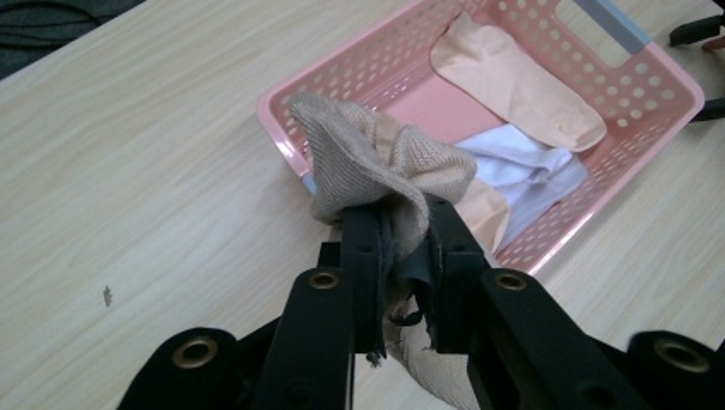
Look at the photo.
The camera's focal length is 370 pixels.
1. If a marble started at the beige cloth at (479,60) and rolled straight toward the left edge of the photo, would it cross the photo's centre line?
Yes
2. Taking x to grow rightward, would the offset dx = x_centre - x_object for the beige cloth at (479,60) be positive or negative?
Negative
